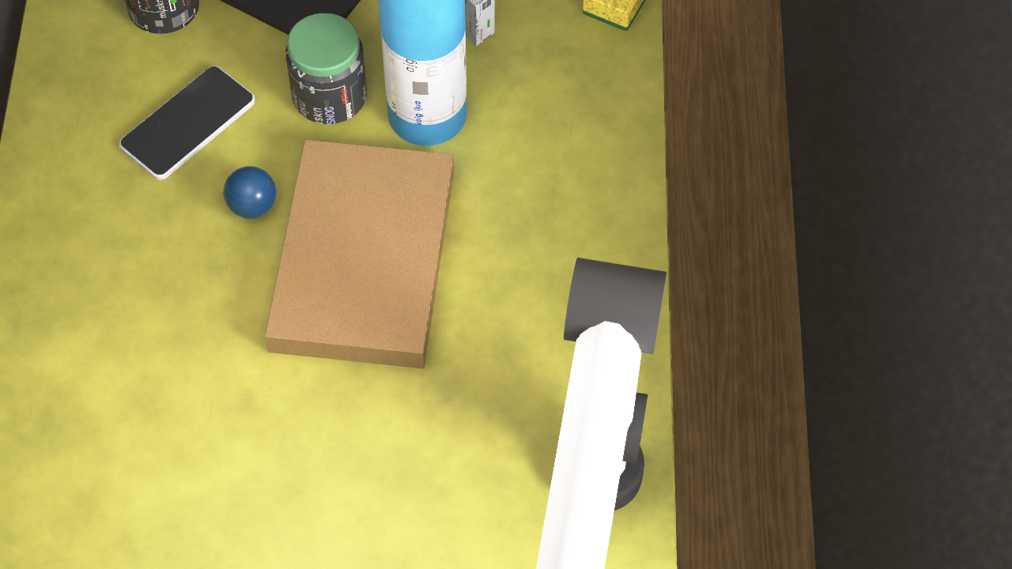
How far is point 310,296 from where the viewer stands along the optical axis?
1977mm

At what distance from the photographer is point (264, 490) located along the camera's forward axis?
1906mm

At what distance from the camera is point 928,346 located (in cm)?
199.0

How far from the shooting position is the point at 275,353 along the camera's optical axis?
1983mm

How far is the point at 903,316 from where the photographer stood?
2.123m

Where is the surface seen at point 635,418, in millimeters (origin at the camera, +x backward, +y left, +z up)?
(-1781, -120, -124)

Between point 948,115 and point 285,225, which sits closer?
point 948,115

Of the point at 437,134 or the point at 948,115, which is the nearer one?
the point at 948,115

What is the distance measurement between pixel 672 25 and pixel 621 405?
1.786 metres

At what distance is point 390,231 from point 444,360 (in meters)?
0.151

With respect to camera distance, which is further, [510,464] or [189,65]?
[189,65]

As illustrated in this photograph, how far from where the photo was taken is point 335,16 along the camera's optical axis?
6.806 ft

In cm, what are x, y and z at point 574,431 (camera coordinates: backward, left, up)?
(-146.0, -5.2, -11.1)

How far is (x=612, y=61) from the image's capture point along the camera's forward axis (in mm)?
2174

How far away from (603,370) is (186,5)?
2.966 feet

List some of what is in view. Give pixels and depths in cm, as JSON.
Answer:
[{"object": "box", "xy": [361, 254], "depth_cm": 200.3}, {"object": "ball", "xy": [250, 192], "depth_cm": 202.0}]

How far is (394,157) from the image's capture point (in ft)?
6.772

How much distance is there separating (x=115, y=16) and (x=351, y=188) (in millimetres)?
383
